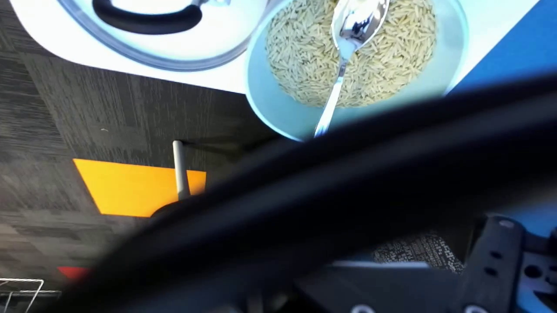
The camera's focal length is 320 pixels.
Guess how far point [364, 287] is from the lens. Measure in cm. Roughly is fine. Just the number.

8

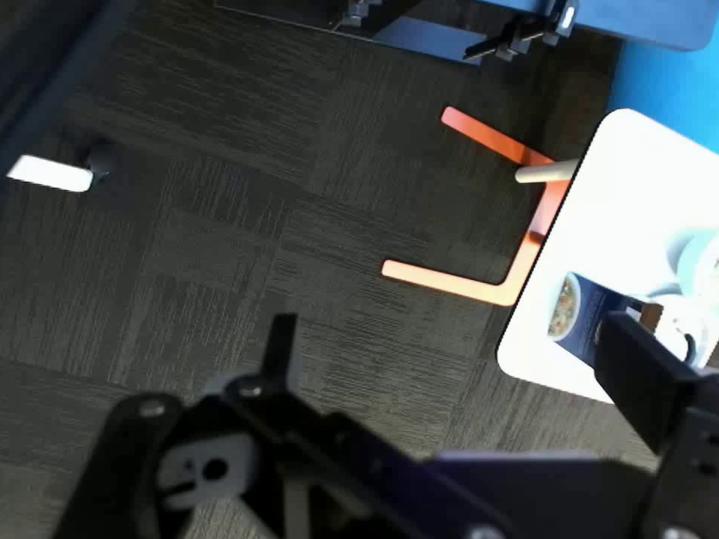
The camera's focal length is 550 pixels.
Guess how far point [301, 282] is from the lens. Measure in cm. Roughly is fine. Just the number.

138

